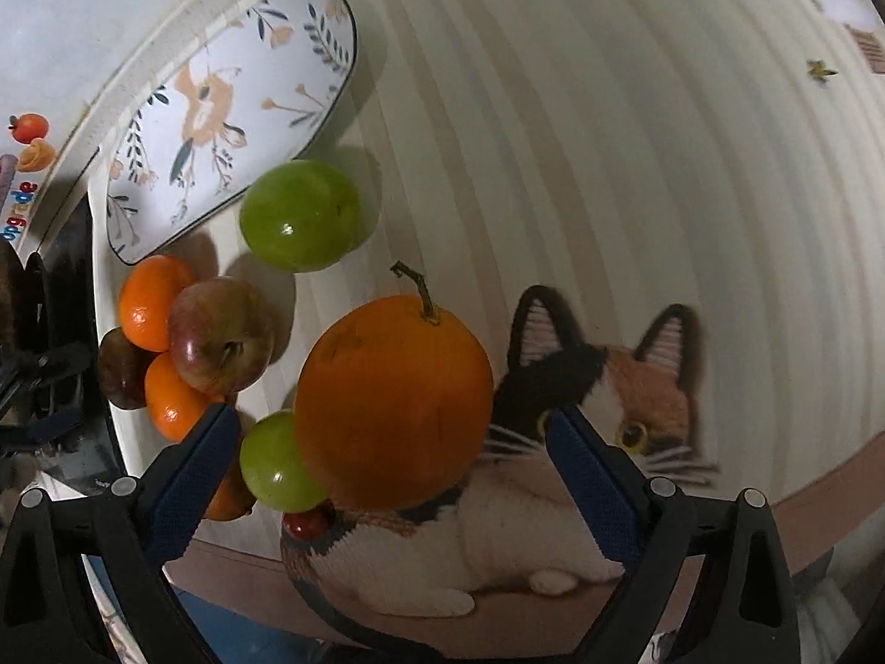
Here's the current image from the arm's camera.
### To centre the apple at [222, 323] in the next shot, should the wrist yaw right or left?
left

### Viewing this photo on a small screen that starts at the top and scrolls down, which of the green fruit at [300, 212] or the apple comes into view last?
the apple

